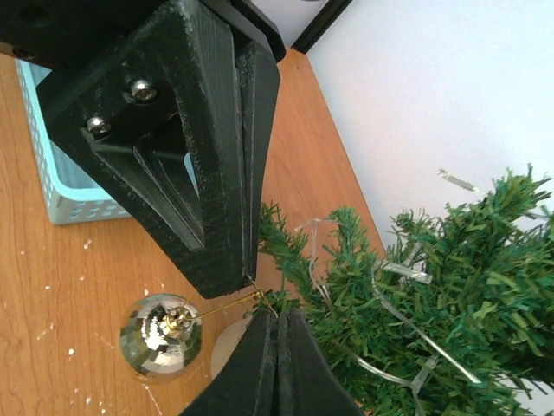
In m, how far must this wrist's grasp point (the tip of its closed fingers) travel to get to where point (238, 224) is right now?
0.030

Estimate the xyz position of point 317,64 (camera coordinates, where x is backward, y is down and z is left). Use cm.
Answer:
(-80.2, -33.7, -9.7)

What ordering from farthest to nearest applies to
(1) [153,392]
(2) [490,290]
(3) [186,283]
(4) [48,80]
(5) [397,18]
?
(5) [397,18]
(3) [186,283]
(1) [153,392]
(2) [490,290]
(4) [48,80]

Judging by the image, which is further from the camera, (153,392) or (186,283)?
(186,283)

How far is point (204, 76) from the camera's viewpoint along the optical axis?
86 mm

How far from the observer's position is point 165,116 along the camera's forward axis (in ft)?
0.351

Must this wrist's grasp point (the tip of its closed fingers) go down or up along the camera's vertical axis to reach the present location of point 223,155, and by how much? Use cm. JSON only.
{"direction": "up", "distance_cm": 4.6}

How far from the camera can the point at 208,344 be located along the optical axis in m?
0.353

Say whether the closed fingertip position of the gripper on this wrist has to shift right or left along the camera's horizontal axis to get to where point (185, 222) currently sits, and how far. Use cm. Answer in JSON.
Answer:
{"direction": "left", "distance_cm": 3.1}

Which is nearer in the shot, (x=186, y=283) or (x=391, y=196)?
(x=186, y=283)

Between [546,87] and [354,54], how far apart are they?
1.194 feet

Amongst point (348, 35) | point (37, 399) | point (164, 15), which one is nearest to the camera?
point (164, 15)

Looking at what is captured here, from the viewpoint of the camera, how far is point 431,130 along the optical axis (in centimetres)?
59.3

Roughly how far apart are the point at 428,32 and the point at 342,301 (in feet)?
2.007

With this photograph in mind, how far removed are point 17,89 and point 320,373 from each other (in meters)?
0.429

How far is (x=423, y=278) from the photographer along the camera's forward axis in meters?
0.171

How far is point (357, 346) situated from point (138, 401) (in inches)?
8.88

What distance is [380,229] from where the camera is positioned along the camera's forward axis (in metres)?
0.667

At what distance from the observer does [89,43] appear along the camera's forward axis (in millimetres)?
93

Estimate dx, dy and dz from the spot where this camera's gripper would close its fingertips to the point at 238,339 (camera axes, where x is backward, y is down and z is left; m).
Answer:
(-0.228, 0.095, 0.038)

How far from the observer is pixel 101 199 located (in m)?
0.269

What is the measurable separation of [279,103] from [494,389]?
57.6 cm

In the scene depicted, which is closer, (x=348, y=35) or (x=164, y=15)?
(x=164, y=15)

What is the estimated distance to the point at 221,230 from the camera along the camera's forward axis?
97mm

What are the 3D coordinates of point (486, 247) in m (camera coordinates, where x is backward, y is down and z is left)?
(-0.162, 0.020, -0.101)

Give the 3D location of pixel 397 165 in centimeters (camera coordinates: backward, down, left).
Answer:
(-64.1, -7.6, -22.9)

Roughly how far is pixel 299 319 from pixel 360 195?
60.5 cm
